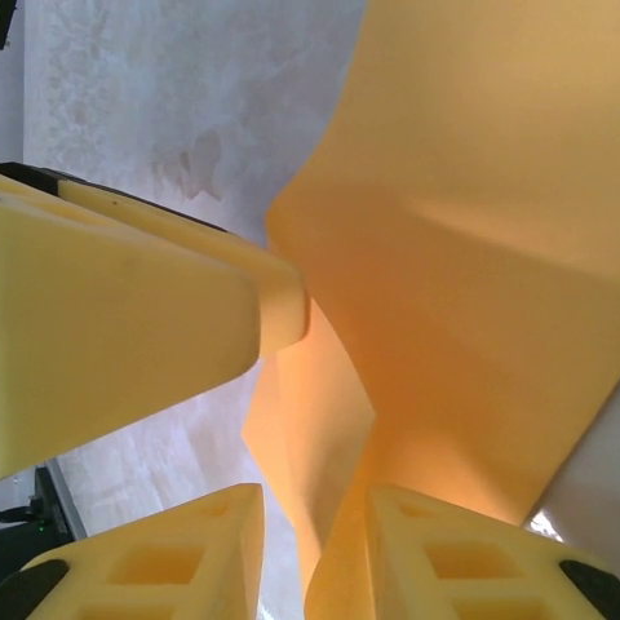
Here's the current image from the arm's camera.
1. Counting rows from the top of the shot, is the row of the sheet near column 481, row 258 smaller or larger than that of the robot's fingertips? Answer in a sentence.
The row number is smaller for the sheet near column 481, row 258.
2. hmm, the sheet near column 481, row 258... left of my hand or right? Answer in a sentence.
The side of the gripper that the sheet near column 481, row 258 is on is the right.
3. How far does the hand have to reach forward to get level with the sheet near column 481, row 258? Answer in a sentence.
For the fingertips to be even with the sheet near column 481, row 258, the arm must advance 1 in.
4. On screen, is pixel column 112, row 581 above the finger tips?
No.
